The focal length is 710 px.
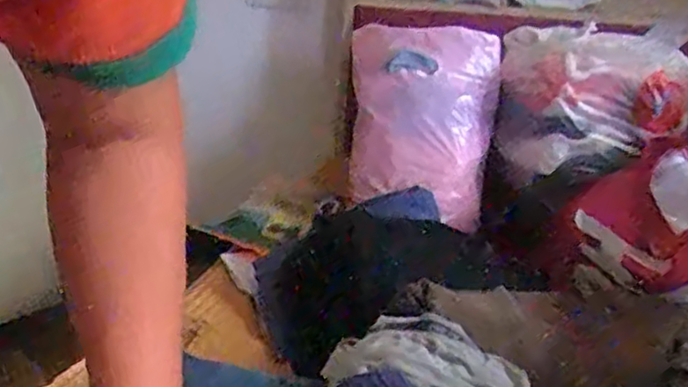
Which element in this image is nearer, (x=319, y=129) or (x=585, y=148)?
(x=585, y=148)

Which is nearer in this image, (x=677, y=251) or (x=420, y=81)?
(x=677, y=251)

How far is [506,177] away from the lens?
97.5cm

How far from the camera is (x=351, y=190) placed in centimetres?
101.0

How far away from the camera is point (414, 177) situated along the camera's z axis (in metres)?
0.975

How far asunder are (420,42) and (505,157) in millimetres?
204

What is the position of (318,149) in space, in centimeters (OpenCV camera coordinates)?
(-3.9, -6.5, 106.0)

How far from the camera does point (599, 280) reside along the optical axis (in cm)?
80.2

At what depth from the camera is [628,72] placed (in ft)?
2.937

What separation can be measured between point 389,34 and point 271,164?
260mm

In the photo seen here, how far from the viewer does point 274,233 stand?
1.021 m

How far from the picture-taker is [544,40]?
3.403ft

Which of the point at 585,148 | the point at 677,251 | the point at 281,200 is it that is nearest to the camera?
the point at 677,251

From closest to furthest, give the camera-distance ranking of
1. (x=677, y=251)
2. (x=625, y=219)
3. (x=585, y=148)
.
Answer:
(x=677, y=251), (x=625, y=219), (x=585, y=148)

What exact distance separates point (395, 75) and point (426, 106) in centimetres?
6.9

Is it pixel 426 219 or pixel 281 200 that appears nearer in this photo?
pixel 426 219

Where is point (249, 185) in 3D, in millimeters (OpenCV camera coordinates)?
(-143, -13, 1068)

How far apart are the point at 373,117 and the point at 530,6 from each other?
76.5cm

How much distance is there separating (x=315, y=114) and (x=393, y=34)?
0.551 feet

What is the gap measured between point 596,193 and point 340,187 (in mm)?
349

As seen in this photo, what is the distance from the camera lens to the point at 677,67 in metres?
0.925

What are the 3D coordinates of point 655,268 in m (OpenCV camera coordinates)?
(0.331, 0.080, 0.750)

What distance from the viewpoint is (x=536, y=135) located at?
0.984m
